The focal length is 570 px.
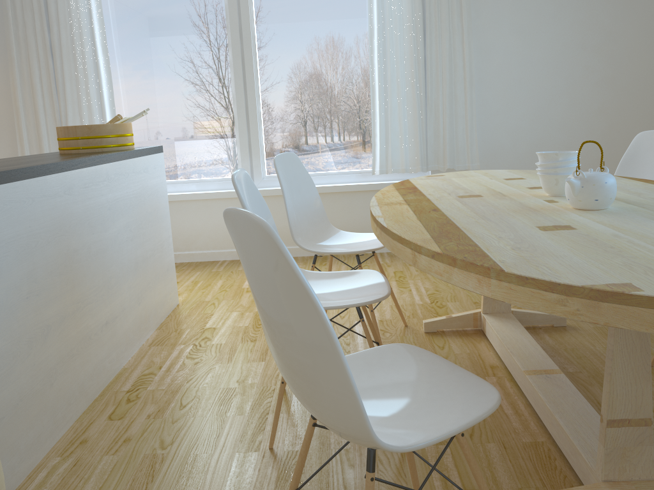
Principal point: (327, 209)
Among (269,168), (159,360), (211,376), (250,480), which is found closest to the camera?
(250,480)

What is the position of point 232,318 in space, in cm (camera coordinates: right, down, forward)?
(-52, 60, 310)

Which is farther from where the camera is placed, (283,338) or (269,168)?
(269,168)

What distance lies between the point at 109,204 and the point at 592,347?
2.20 metres

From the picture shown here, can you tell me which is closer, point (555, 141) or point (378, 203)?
point (378, 203)

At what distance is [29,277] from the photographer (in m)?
1.84

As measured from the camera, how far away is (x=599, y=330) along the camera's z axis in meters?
2.64

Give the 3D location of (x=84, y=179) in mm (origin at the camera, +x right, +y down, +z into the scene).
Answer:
(-971, -119, 2265)

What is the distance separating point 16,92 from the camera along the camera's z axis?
13.7ft

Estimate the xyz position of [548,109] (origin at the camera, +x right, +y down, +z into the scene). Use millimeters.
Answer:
(1637, -738, 4169)

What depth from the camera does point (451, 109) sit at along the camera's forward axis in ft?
13.4

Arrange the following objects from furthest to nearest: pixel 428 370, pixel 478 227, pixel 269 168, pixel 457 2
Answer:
1. pixel 269 168
2. pixel 457 2
3. pixel 478 227
4. pixel 428 370

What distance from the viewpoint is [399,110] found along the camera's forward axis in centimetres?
410

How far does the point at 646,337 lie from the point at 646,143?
1.76m

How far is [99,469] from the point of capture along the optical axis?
1.78 meters

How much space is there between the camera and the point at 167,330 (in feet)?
9.72

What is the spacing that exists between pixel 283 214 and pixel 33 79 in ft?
6.84

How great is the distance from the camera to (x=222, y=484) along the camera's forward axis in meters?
1.67

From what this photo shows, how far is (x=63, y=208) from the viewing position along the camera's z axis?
209 centimetres

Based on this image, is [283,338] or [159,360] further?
[159,360]

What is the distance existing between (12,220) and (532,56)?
3598 millimetres

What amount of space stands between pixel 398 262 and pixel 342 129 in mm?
1102

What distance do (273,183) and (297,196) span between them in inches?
66.1
